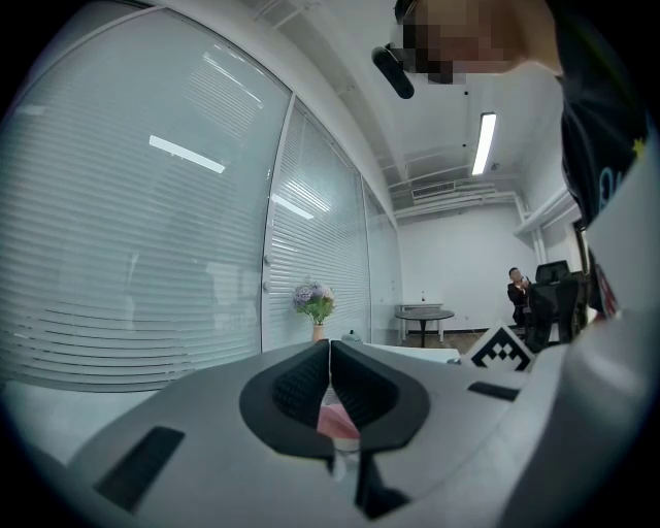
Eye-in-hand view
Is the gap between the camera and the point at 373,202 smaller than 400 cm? Yes
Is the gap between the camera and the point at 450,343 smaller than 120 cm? No
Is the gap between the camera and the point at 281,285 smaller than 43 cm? No
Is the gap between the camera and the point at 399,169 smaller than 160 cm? No
